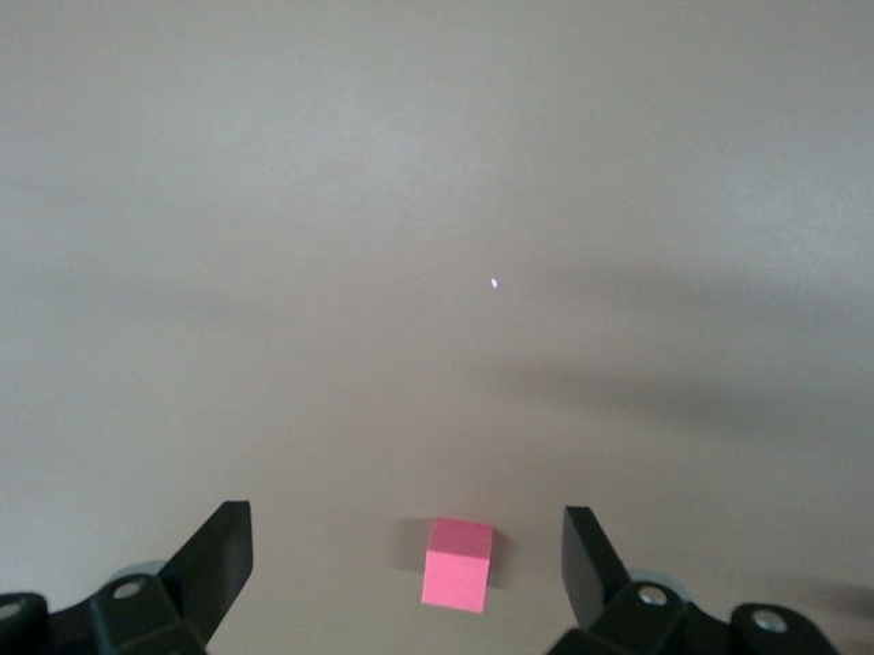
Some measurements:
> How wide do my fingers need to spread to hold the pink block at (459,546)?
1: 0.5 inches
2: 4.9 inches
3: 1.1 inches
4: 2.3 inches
4
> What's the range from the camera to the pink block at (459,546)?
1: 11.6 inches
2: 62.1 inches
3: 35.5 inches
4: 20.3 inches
4
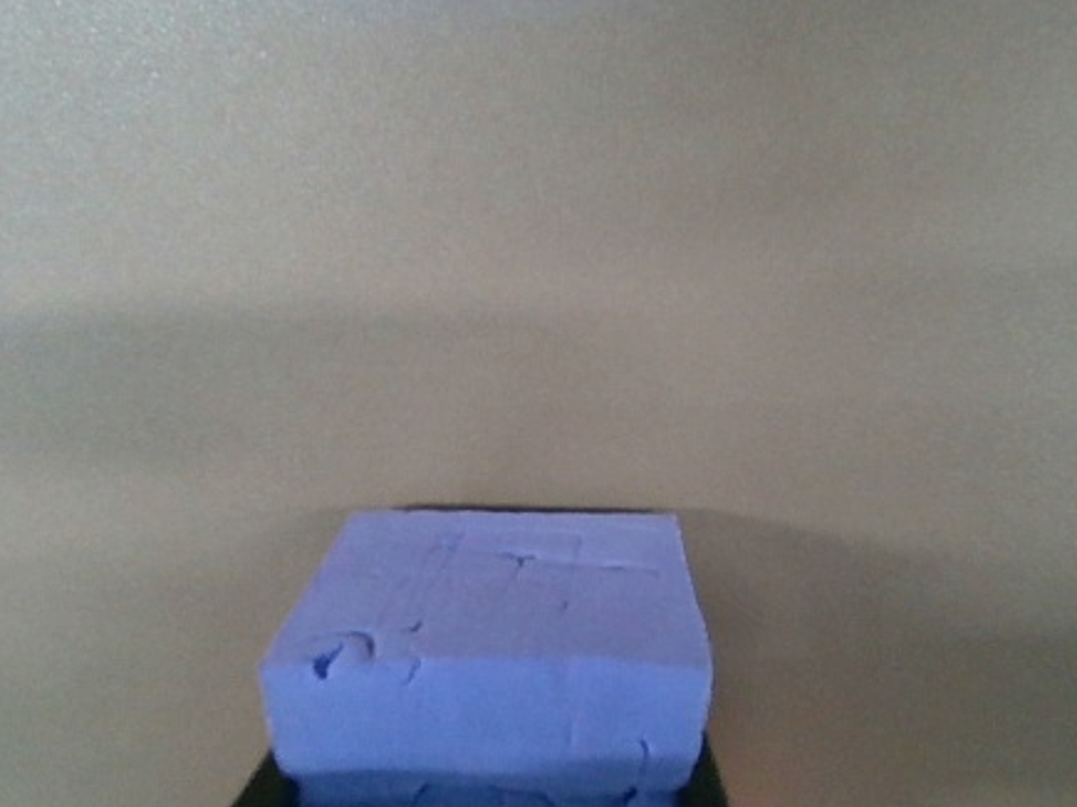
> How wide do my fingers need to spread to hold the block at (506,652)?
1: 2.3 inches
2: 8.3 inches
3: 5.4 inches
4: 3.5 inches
1
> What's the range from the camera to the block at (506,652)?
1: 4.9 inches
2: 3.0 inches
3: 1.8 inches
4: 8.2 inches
1
